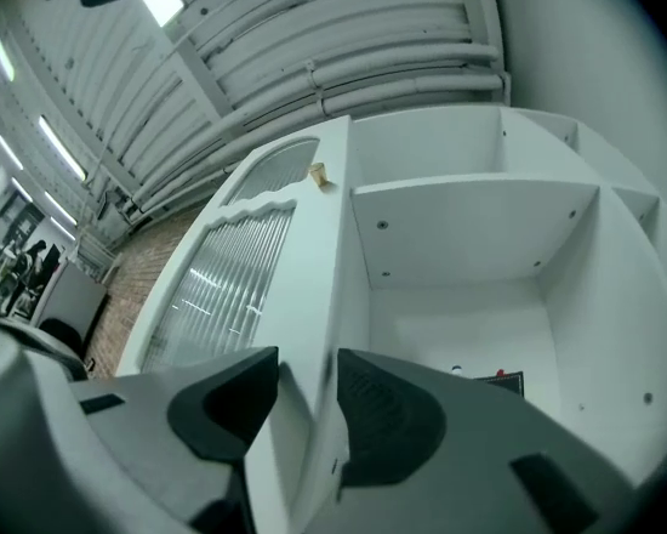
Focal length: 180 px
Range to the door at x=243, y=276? about 17.0 centimeters
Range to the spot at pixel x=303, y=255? about 14.4 centimeters
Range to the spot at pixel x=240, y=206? about 24.8 centimeters
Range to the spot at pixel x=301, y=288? about 13.2 centimeters
